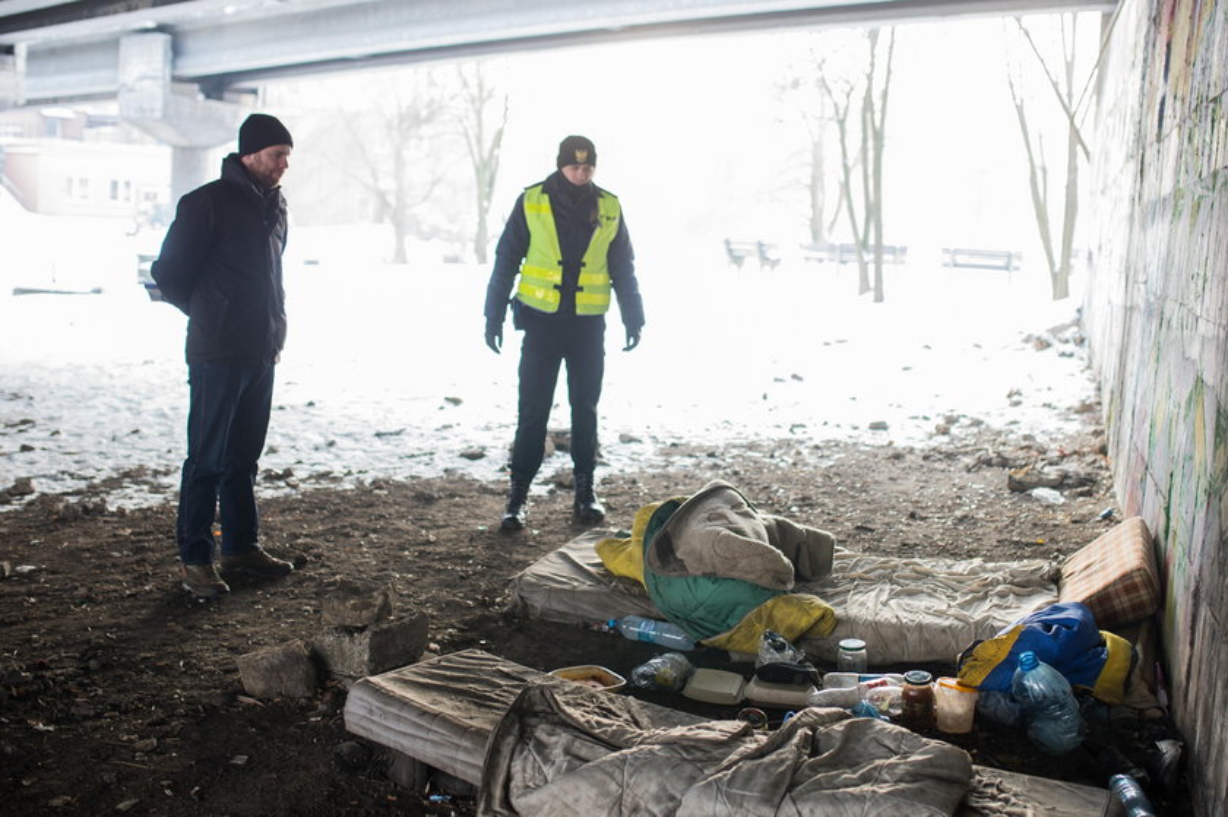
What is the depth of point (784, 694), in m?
3.875
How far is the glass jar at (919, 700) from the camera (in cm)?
363.5
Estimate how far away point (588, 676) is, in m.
4.000
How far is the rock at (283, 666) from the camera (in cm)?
382.0
